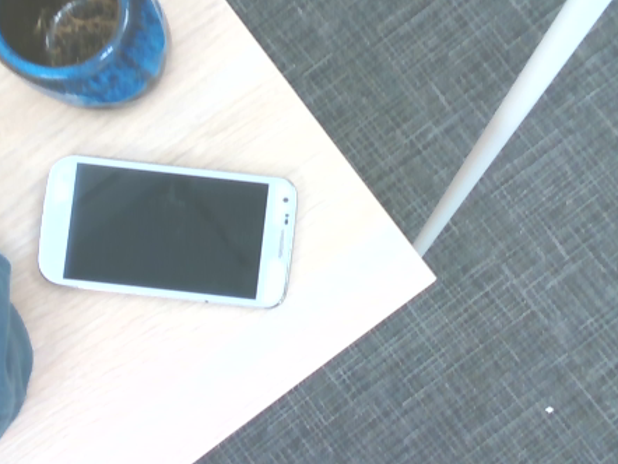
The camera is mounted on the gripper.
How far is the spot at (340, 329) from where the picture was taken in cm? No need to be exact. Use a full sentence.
The spot at (340, 329) has a depth from the camera of 43 cm.
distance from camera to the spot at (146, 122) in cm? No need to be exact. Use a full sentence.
The camera sees the spot at (146, 122) at a depth of 43 cm.
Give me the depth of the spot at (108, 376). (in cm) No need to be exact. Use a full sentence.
The estimated depth of the spot at (108, 376) from the camera is 43 cm.
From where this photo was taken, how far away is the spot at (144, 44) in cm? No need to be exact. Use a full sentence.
Seen from the camera, the spot at (144, 44) lies at a depth of 38 cm.
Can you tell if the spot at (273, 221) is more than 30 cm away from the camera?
Yep.
